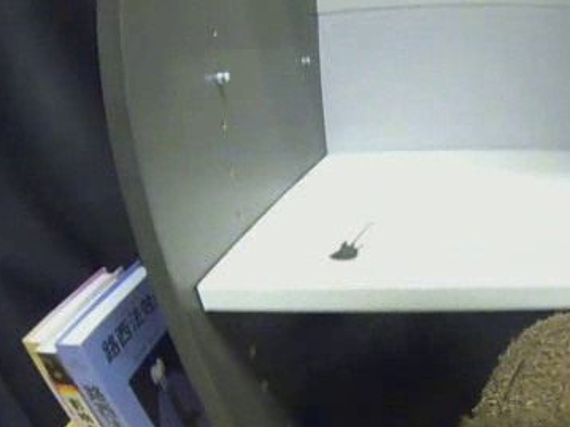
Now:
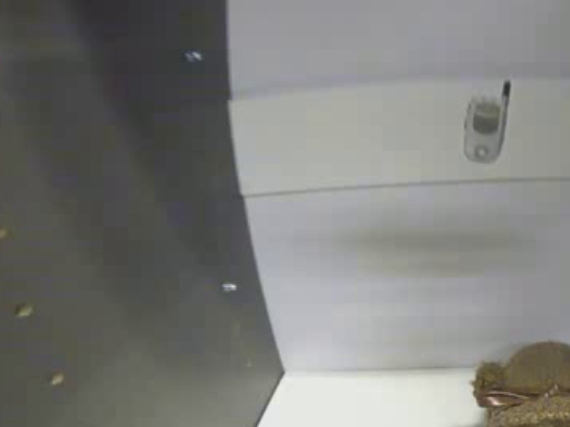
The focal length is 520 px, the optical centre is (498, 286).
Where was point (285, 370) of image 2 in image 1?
[328, 151]
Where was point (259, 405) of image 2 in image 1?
[309, 164]
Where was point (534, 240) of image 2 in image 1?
[531, 50]
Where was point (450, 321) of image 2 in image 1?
[464, 103]
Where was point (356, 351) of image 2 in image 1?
[388, 130]
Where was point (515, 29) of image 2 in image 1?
out of view
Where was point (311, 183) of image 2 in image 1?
[371, 6]
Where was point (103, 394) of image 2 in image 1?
[234, 61]
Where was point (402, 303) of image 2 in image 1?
[430, 96]
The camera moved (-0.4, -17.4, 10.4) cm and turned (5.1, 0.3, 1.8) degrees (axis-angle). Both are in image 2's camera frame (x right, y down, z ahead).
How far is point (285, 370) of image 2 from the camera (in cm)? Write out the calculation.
Same point in image 1: (328, 151)
Lens distortion: too large to triangulate
Depth by eye ≈ 38.7 cm
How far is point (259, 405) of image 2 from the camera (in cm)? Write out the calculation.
Same point in image 1: (309, 164)
Lens distortion: too large to triangulate
Depth by eye ≈ 32.9 cm
